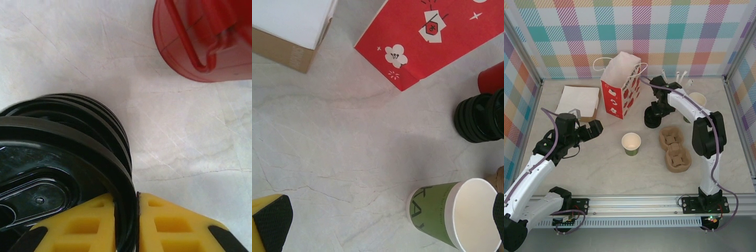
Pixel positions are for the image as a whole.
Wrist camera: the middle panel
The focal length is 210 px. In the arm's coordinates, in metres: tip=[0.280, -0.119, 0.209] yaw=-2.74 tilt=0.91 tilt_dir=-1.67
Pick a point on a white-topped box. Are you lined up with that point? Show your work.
White-topped box: pixel (278, 26)
Going straight down, the gripper lands at: (308, 197)
Offset right in the image: about -0.063 m
Offset up in the image: about 0.178 m
Image right, in the arm's axes = (cos(yaw), sin(yaw)) = (cos(-2.74), sin(-2.74)) = (-0.920, -0.391)
Image up, in the arm's axes = (-sin(yaw), cos(yaw)) = (0.391, -0.920)
Move = offset right * image right + offset up * image up = -0.063 * (-0.920, -0.391) + 0.178 * (0.391, -0.920) = (0.128, -0.139) m
Target = tip + move = (0.280, -0.119) + (0.128, -0.139) = (0.408, -0.258) m
Length of the move = sqrt(0.128^2 + (-0.139)^2) = 0.189 m
Lined up (within 0.02 m)? 0.189 >= 0.02, so no
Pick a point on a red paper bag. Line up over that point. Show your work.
Red paper bag: pixel (446, 36)
Going straight down, the gripper lands at: (308, 197)
Offset right in the image: about 0.108 m
Offset up in the image: about 0.180 m
Image right, in the arm's axes = (cos(yaw), sin(yaw)) = (cos(-2.74), sin(-2.74)) = (-0.920, -0.391)
Image up, in the arm's axes = (-sin(yaw), cos(yaw)) = (0.391, -0.920)
Move = offset right * image right + offset up * image up = 0.108 * (-0.920, -0.391) + 0.180 * (0.391, -0.920) = (-0.029, -0.208) m
Target = tip + move = (0.280, -0.119) + (-0.029, -0.208) = (0.251, -0.327) m
Length of the move = sqrt((-0.029)^2 + (-0.208)^2) = 0.210 m
Already lined up (within 0.02 m)? 0.210 >= 0.02, so no
